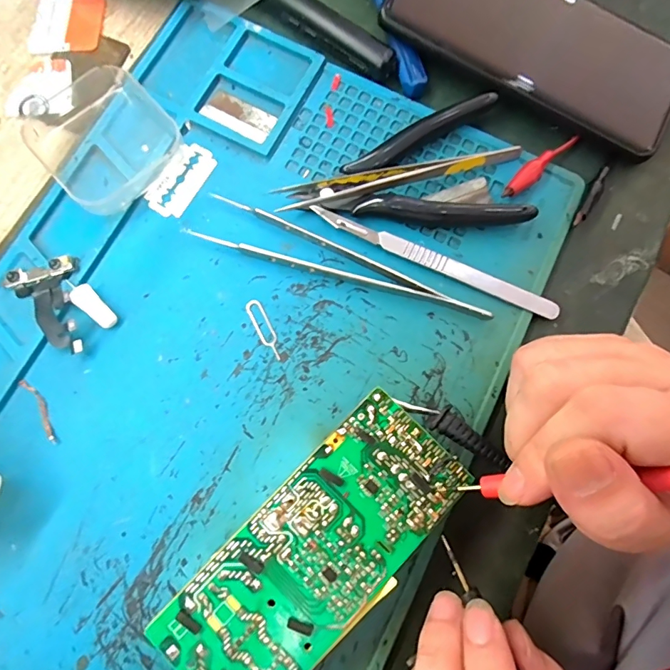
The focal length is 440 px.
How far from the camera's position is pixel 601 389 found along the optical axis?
0.14 meters

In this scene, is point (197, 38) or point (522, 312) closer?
point (522, 312)

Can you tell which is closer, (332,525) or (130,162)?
(332,525)

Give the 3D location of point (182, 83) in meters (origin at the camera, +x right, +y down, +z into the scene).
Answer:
(-0.085, -0.140, 0.244)

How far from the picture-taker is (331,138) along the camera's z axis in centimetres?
24.0

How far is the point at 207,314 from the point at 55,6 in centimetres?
20.9

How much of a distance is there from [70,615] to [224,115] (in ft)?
0.83

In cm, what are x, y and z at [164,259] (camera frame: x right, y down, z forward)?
(-8.7, -3.9, 22.4)

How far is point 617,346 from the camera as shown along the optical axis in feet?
0.55

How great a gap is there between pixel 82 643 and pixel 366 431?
153 millimetres

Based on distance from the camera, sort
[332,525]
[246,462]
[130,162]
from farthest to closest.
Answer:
[130,162]
[246,462]
[332,525]

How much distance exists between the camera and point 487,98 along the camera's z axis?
23.3cm

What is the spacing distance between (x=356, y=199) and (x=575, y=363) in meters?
0.13

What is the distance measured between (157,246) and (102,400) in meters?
0.08

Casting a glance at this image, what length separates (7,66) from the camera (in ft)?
0.81

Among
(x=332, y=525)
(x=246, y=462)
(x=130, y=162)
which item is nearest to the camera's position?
(x=332, y=525)

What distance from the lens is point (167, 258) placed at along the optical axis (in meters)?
0.23

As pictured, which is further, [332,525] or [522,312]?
[522,312]

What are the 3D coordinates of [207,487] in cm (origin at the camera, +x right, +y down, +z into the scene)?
(-5.9, 7.1, 20.3)

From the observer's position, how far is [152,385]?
21.2 cm

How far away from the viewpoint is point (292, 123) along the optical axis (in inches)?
9.47

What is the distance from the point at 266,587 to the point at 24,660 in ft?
0.37

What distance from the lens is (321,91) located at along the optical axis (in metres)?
0.24
